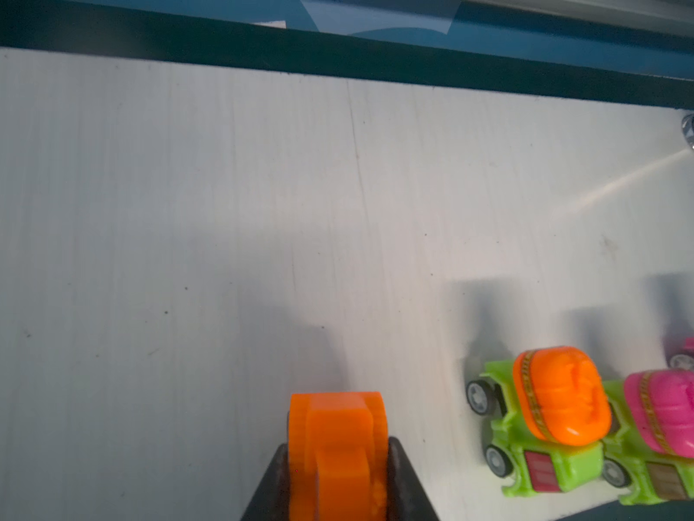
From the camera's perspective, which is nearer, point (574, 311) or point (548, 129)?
point (574, 311)

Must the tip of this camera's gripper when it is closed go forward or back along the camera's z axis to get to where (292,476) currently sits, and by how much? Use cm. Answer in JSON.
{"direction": "back", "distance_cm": 1.7}

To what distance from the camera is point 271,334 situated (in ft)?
0.355

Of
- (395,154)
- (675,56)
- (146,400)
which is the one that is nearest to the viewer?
(146,400)

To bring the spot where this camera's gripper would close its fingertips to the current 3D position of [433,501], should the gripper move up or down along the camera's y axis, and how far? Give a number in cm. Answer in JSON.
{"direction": "down", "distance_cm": 2.7}

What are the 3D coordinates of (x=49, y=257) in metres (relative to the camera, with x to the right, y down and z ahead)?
(-0.104, -0.001, 0.097)

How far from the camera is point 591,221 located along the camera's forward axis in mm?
166

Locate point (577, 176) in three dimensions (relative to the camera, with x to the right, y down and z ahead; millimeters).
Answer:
(127, -43, 172)

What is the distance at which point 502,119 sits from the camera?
17.0 centimetres

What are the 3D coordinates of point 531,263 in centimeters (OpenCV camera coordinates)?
(9.0, 0.2, 14.8)

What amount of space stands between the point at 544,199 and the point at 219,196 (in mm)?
161

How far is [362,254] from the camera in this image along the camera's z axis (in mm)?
127

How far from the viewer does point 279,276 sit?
115mm

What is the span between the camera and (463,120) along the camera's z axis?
0.163 meters

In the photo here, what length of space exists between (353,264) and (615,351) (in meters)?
0.137

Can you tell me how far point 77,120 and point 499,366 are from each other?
0.189 metres

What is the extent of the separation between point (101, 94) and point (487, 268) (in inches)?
7.06

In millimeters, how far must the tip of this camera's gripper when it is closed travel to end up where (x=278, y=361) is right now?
35

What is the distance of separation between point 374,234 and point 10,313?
0.132m

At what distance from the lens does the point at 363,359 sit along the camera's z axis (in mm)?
114

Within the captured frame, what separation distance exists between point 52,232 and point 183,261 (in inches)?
1.76

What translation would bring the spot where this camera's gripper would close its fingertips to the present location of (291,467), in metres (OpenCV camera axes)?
(-0.010, -0.008, -0.016)

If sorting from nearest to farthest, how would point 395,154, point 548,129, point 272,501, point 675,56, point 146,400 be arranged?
point 272,501 → point 146,400 → point 395,154 → point 548,129 → point 675,56

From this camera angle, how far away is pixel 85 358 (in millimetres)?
91

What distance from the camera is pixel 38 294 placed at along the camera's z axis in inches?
3.67

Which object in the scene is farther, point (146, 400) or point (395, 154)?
point (395, 154)

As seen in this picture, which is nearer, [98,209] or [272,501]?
[272,501]
